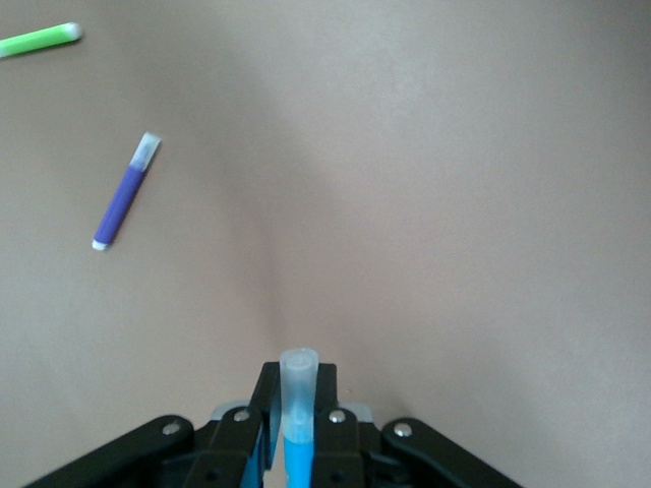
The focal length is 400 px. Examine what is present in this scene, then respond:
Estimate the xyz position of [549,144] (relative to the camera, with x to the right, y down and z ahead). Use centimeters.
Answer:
(17.2, -7.8, 30.2)

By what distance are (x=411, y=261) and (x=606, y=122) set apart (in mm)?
179

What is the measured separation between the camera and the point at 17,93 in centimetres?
43.7

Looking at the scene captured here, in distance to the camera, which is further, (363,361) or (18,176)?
(18,176)

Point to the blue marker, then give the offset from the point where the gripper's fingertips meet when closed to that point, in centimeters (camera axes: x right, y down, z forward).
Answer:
(299, 428), offset (0.0, 1.0, -1.5)

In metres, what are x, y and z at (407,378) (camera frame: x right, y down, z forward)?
(0.069, 0.116, 0.341)

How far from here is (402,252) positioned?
1.103 ft

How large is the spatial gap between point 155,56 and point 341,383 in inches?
14.40

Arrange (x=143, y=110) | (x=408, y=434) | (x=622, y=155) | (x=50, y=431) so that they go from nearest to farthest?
(x=408, y=434) < (x=622, y=155) < (x=143, y=110) < (x=50, y=431)

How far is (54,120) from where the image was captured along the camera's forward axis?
16.77 inches

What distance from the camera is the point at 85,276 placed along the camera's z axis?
0.427 meters

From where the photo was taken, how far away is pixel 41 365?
45.1cm

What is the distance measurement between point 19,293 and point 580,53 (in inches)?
23.84

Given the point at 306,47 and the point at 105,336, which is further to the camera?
the point at 105,336

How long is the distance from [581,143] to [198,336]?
376mm

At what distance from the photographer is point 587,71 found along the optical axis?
29.3 cm

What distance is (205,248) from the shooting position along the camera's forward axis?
386 millimetres

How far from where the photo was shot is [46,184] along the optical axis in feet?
1.424
